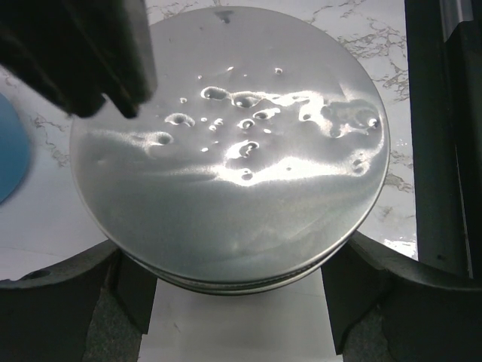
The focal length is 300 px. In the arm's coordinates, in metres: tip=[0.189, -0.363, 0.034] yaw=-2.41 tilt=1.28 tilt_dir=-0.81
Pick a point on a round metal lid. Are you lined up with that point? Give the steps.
Round metal lid: pixel (245, 173)
Where the gripper would land if it went straight down: (242, 219)
Offset right in the picture ≈ 0.008 m
Offset up in the picture ≈ -0.011 m (measured parallel to the ground, though from here the point appears above the landing spot)
Picture right, in the arm's axes = (cos(yaw), sin(yaw)) = (cos(-2.41), sin(-2.41)) = (-0.744, -0.668)
Picture up, in the arm's axes = (-sin(yaw), cos(yaw)) = (0.668, -0.744)
Move = offset right × picture right + offset up × picture up = 0.008 × (-0.744, -0.668) + (-0.011) × (0.668, -0.744) = (-0.013, 0.003) m
Goal = tip + move = (0.189, -0.363) + (-0.013, 0.003) = (0.176, -0.360) m
Length of the move = √((-0.013)² + 0.003²) = 0.013 m
Lined up (within 0.02 m)? 0.013 < 0.02, so yes
